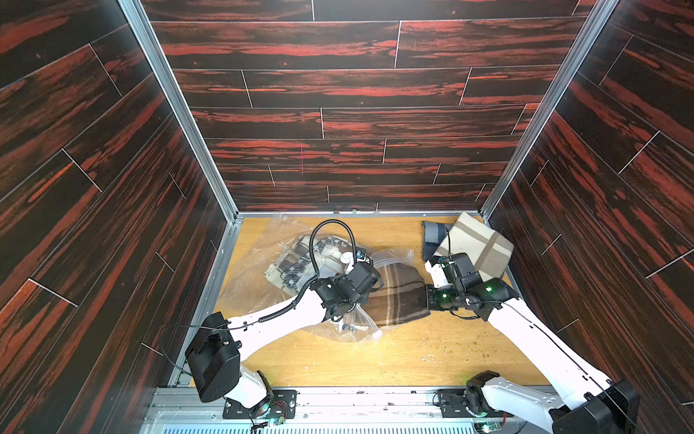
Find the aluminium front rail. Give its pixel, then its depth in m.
(325, 410), 0.750 m
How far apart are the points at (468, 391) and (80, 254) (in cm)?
93.8
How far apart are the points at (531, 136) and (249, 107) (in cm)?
97.3
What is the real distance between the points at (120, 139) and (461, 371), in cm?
113.4
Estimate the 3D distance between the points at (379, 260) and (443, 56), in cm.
61.7
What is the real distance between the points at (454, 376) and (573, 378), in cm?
44.3
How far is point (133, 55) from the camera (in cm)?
70.8
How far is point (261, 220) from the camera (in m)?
1.216
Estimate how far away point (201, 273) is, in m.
1.021
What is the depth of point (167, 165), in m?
0.823
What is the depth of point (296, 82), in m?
0.806
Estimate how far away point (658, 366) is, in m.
0.572
